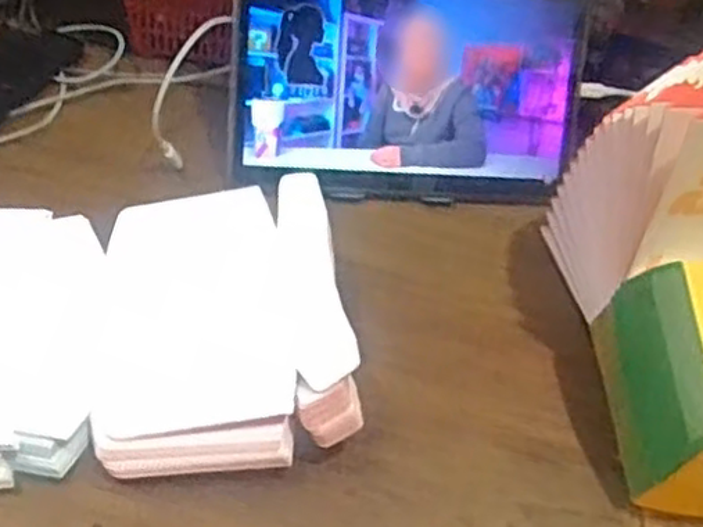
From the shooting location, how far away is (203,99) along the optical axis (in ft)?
2.281

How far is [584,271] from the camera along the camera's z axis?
0.537 m

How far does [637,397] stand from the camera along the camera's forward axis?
46.9 centimetres

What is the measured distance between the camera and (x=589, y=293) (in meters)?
0.530

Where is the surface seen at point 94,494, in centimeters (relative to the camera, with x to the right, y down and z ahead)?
(-13.0, 11.7, 43.2)

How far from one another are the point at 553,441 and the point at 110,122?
15.49 inches

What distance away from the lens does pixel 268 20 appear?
59.2cm

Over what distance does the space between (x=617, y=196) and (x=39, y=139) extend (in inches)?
16.13

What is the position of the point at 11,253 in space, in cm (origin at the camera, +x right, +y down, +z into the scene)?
(-20.8, -0.6, 51.9)

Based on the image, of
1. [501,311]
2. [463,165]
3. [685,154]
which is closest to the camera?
[685,154]

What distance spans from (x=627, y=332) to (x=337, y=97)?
0.262 m

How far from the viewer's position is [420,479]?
0.466 m

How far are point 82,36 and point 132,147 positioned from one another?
0.158 metres

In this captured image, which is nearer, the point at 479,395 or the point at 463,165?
the point at 479,395

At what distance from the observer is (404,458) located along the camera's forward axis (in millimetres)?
473

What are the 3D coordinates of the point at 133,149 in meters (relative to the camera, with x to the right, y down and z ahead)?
(-0.161, -0.085, 0.630)

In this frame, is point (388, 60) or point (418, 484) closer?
point (418, 484)

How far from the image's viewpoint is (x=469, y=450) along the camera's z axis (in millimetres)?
487

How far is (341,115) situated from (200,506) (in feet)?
0.988

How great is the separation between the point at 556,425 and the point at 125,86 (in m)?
0.412

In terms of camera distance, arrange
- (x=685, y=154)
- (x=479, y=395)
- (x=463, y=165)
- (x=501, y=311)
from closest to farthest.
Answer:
(x=685, y=154) → (x=479, y=395) → (x=501, y=311) → (x=463, y=165)

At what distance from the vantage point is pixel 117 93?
2.188ft
